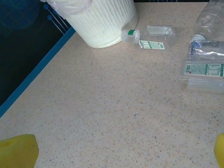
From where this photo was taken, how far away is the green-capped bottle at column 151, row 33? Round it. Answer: 48 centimeters
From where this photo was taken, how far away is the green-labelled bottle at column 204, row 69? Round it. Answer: 35 centimeters
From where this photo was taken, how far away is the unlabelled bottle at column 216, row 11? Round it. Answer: 43 centimeters
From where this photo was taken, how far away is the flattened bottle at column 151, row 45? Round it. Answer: 49 centimeters
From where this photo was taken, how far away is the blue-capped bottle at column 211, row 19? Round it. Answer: 43 centimeters
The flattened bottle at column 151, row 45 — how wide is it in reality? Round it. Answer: 6 centimeters
